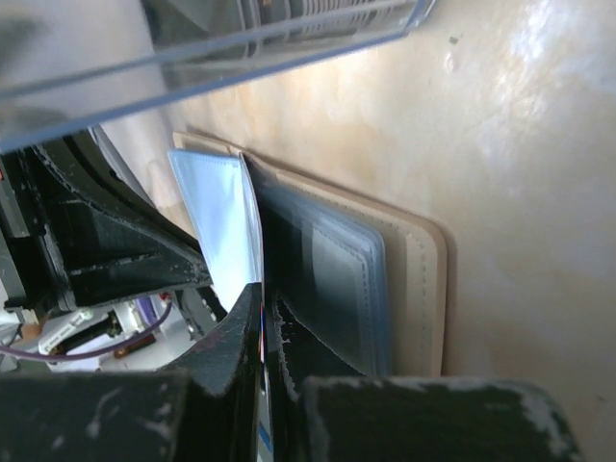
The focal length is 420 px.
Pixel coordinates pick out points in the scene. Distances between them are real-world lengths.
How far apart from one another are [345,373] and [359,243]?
0.035 metres

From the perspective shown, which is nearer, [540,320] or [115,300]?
[540,320]

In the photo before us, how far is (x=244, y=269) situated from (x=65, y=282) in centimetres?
10.6

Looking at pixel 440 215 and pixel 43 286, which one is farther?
pixel 43 286

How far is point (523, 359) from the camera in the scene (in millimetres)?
77

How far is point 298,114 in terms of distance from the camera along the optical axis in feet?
0.362

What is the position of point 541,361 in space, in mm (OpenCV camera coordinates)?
(40, 22, 74)

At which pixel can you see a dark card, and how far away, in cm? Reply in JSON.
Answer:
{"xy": [320, 279], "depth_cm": 12.8}

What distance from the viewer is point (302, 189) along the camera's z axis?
121 millimetres

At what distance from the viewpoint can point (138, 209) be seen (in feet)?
0.719

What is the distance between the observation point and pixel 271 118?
0.125m

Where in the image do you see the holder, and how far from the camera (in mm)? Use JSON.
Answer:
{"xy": [419, 289], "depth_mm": 93}

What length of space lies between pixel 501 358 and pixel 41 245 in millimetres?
210

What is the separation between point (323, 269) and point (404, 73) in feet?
0.209

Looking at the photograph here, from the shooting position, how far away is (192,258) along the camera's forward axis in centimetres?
22.6

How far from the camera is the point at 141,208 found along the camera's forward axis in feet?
0.731

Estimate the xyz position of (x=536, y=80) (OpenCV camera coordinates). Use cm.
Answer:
(3.0, -2.0, 5.7)

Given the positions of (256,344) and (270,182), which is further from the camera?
(270,182)

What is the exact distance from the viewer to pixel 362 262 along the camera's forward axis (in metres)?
0.104
